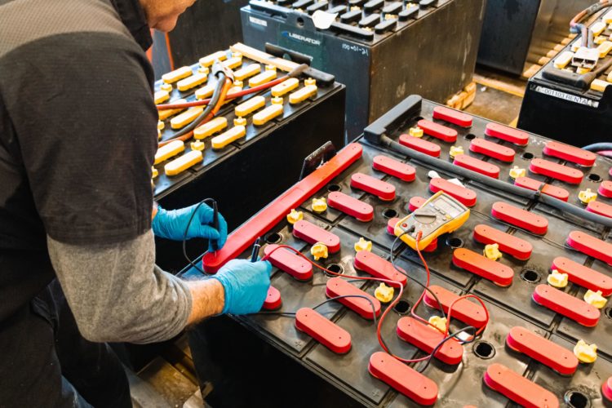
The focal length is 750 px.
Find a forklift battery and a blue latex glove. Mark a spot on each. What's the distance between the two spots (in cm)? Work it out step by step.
Forklift battery: at (241, 135), depth ≈ 193.2 cm
Blue latex glove: at (196, 227), depth ≈ 163.5 cm
Offset across the image ≈ 24.0 cm
Depth offset = 193.2 - 163.5 = 29.7 cm
Distance = sqrt(offset across the image^2 + depth offset^2) = sqrt(24.0^2 + 29.7^2) = 38.2 cm
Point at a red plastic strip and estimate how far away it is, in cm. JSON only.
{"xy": [281, 208], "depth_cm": 167.9}
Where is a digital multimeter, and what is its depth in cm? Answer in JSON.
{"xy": [432, 220], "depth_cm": 157.7}
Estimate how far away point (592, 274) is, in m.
1.494
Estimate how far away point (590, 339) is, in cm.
141.5
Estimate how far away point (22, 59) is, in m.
1.132
